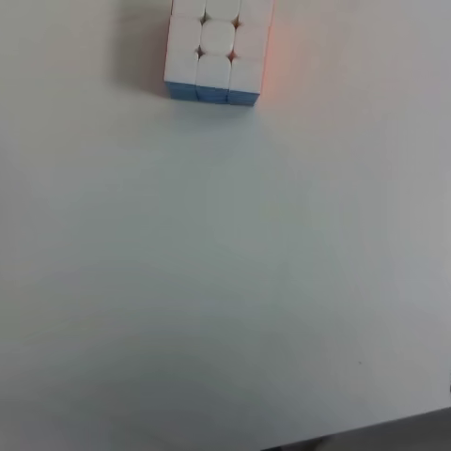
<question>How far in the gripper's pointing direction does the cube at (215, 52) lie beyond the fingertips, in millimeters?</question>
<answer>Roughly 233 mm ahead of the tips.</answer>
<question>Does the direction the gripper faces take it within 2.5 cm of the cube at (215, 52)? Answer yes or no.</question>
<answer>No</answer>
